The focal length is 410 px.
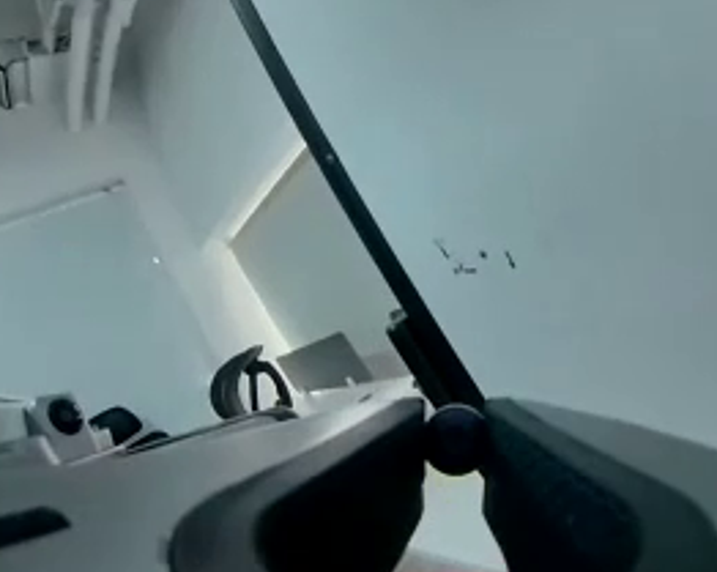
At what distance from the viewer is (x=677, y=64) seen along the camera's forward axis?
0.345 feet

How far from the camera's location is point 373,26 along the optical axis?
0.191 metres

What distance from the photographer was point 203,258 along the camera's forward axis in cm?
253.0

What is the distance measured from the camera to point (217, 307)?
2518 millimetres

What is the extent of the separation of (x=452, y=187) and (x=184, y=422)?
2.481m

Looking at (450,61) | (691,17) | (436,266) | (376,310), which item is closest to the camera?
(691,17)

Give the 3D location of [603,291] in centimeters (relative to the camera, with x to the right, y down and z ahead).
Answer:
(11.3, 0.6, 17.2)

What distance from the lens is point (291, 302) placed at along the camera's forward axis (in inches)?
92.13

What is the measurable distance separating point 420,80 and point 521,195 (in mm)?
78

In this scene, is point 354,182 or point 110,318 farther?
point 110,318

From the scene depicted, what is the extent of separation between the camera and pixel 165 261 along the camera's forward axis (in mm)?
2434

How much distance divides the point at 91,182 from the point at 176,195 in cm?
51.4

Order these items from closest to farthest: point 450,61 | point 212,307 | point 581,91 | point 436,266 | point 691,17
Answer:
1. point 691,17
2. point 581,91
3. point 450,61
4. point 436,266
5. point 212,307

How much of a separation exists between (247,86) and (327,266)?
87.2cm

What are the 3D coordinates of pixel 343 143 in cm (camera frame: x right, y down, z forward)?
(-1.1, -8.7, 24.7)

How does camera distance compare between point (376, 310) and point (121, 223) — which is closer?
point (376, 310)

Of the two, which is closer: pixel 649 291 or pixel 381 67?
pixel 649 291

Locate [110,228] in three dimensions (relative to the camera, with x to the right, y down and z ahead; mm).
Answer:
(-1452, -283, 2317)

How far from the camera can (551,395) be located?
0.225 m

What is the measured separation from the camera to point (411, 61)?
0.609 ft

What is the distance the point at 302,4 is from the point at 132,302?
2.450 m

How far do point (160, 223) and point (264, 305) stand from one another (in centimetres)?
79.6

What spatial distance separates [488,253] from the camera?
208 mm
